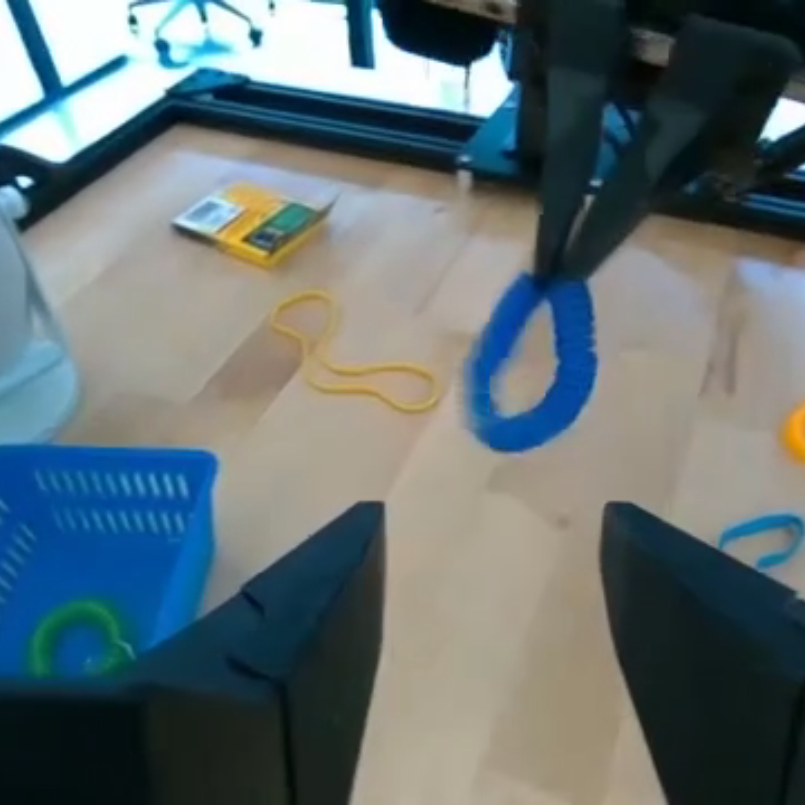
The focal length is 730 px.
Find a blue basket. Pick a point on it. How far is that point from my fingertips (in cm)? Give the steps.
Where the fingertips would meet: pixel (491, 536), depth: about 11.0 cm
Blue basket: pixel (77, 524), depth: about 36.5 cm
Ahead = object depth - fingertip depth = 36.5 - 11.0 = 25.5 cm
Right of the fingertips: about -18.6 cm
Down from the fingertips: about 3.9 cm
Total distance = sqrt(ahead^2 + right^2 + down^2) = sqrt(25.5^2 + (-18.6)^2 + 3.9^2) = 31.8 cm
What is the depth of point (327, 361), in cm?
46.1
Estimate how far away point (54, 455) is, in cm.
33.7
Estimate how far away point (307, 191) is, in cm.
61.1
